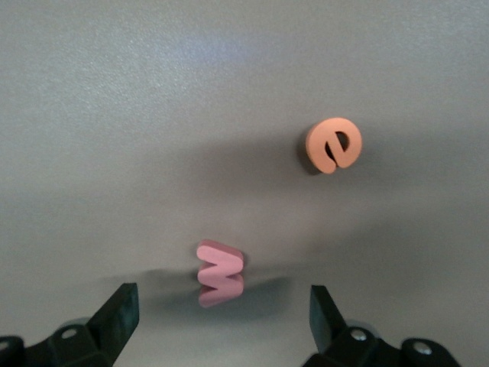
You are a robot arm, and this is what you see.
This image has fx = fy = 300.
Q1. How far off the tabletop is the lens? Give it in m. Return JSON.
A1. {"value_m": 0.149}

